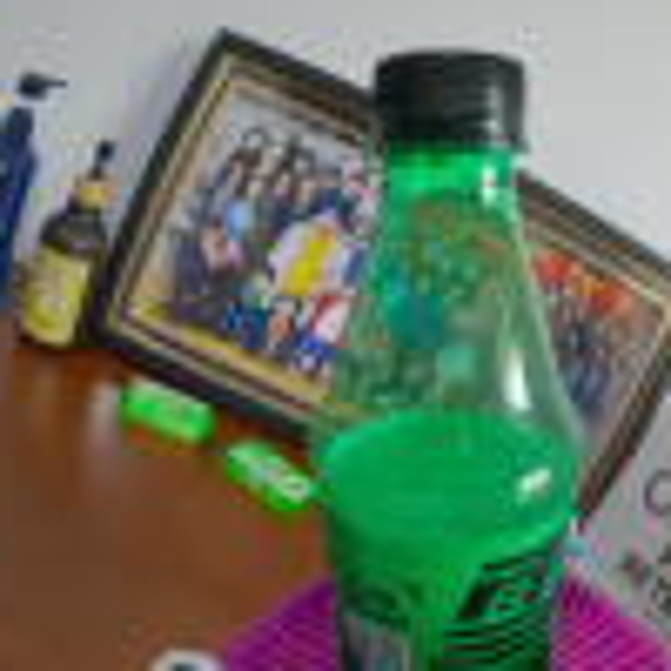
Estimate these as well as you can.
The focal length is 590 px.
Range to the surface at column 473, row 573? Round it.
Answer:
4 in.
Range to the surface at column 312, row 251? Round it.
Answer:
23 in.
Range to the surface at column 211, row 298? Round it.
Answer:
23 in.
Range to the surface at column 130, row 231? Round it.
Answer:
23 in.
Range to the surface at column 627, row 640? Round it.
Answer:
4 in.
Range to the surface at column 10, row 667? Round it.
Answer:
9 in.
